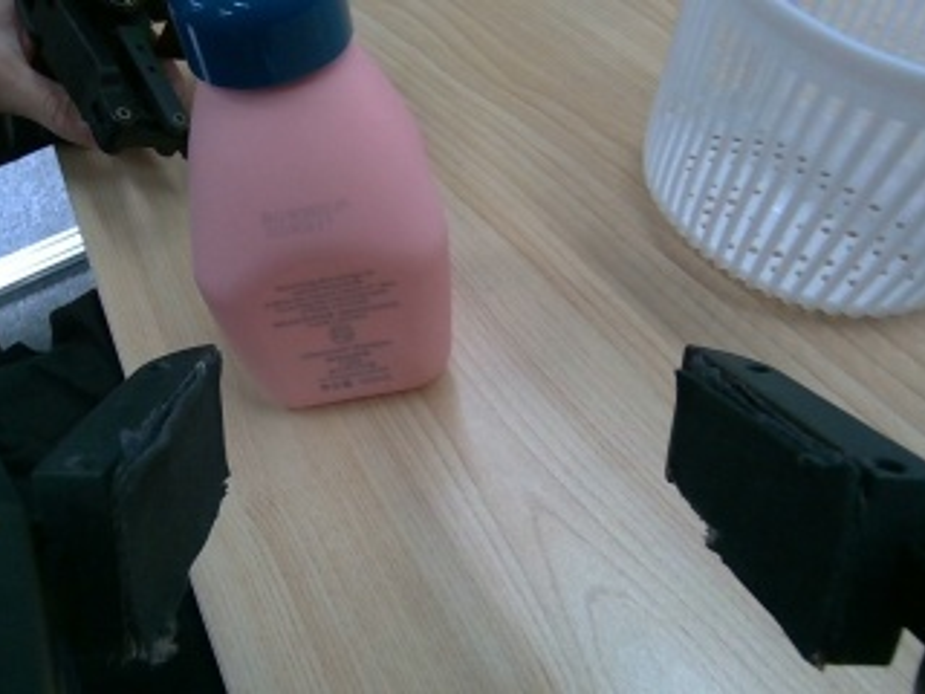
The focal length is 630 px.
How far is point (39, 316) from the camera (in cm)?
114.2
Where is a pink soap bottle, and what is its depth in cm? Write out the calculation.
Position in the image: (319, 235)
Endpoints: (191, 207), (436, 187)
Apparent span = √((436 − 191)² + (207 − 187)²) = 246 px
Actual span ≈ 6.1 cm
Depth = focal length × actual span / apparent span = 630 × 6.1 / 246 = 15.6 cm
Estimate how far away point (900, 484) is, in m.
0.06
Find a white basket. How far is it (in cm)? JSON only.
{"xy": [825, 146], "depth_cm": 16.4}
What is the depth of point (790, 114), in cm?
16.6
